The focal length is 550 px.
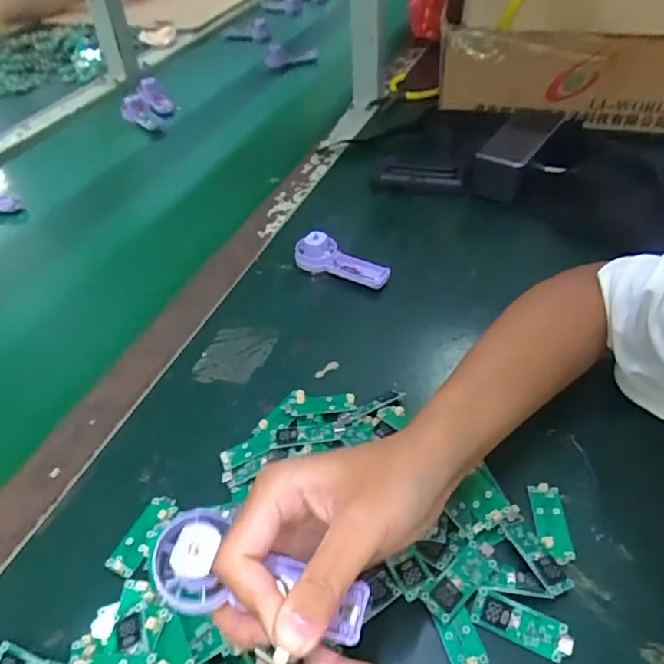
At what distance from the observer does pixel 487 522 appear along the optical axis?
1.085 feet

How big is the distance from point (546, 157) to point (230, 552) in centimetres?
52.4

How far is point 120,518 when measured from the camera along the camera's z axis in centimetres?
35.5

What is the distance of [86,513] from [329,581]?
0.216 meters

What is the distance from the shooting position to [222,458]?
37.7 centimetres

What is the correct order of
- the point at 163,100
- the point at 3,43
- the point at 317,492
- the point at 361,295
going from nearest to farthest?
the point at 317,492, the point at 361,295, the point at 163,100, the point at 3,43

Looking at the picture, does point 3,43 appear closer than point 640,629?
No

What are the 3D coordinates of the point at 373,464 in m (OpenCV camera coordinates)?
(0.019, 0.061, 0.253)

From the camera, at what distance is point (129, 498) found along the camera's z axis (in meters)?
0.366

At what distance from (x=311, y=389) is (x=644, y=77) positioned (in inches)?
20.66

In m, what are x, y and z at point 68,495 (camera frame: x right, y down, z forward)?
(-0.176, 0.110, 0.367)

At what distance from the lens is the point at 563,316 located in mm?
363

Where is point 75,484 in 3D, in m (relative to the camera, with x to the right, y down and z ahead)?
(-0.174, 0.103, 0.373)

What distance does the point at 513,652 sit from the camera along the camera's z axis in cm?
29.2

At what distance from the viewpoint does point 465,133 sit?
68.2 cm

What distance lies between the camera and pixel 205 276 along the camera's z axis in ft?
1.718

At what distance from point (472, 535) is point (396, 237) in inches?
13.07

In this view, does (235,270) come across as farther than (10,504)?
Yes

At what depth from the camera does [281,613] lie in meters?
0.209

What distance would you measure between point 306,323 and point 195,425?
0.438ft

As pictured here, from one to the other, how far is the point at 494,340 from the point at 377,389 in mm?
106

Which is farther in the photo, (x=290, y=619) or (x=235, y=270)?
(x=235, y=270)

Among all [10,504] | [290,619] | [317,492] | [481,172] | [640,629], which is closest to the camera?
[290,619]
